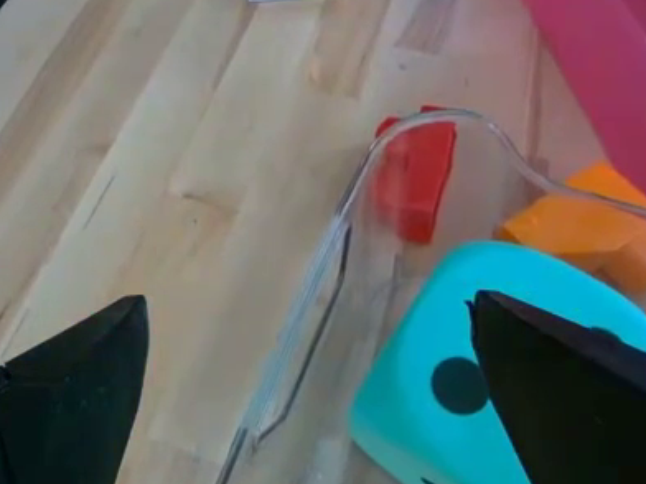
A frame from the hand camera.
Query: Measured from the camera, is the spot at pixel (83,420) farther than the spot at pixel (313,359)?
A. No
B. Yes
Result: A.
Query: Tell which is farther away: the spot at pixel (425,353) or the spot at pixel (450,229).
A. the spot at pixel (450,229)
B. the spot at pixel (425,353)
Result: A.
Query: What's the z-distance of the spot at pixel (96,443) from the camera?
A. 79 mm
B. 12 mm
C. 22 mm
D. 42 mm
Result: A.
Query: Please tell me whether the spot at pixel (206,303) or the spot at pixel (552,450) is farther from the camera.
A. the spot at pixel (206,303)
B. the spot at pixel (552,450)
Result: A.
